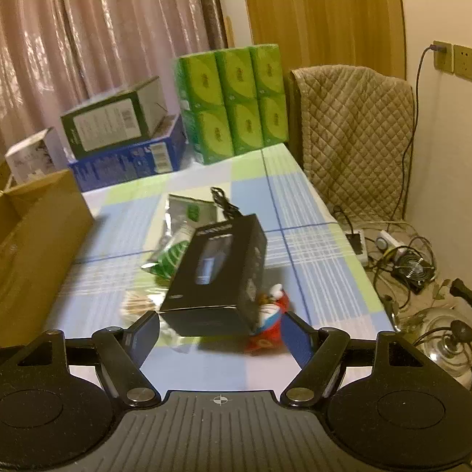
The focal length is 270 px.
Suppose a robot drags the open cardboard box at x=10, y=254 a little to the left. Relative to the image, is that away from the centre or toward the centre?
away from the centre
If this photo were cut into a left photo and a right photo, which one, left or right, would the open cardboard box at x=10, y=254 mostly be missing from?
right
